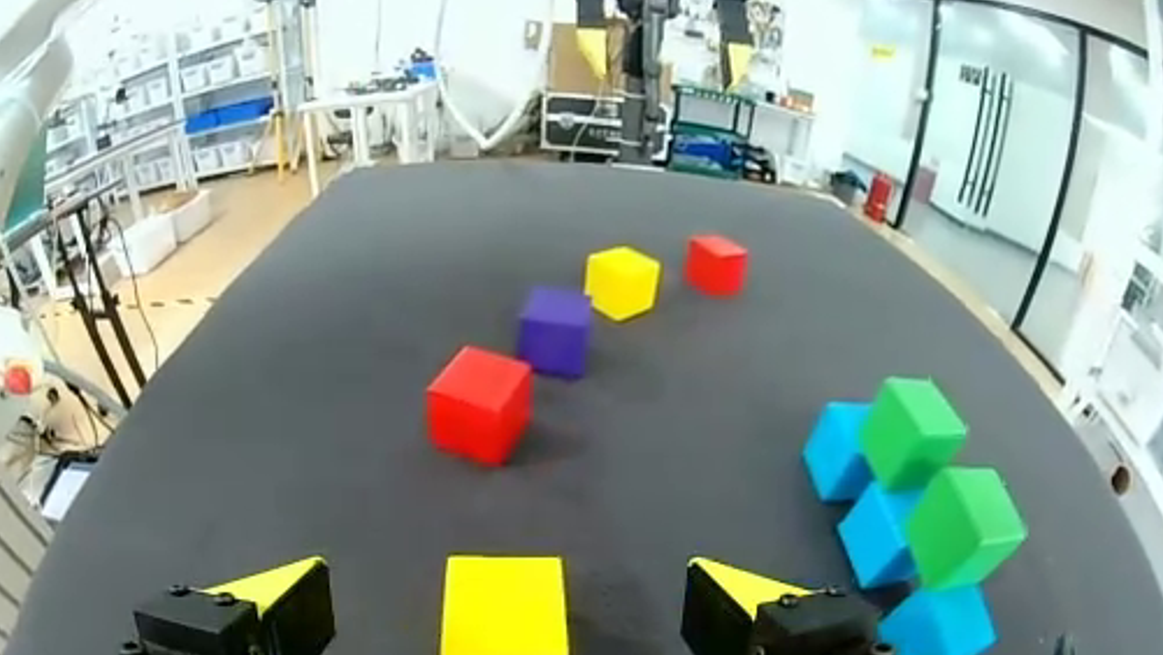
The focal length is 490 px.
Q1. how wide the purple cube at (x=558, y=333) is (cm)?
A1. A grasp on the purple cube at (x=558, y=333) requires a jaw opening of about 3.1 centimetres.

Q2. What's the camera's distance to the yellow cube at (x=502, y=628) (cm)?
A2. The depth at the yellow cube at (x=502, y=628) is 10.7 centimetres.

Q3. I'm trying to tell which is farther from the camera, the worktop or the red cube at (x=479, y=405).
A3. Ranking the worktop and the red cube at (x=479, y=405) by depth, the farther comes out as the worktop.

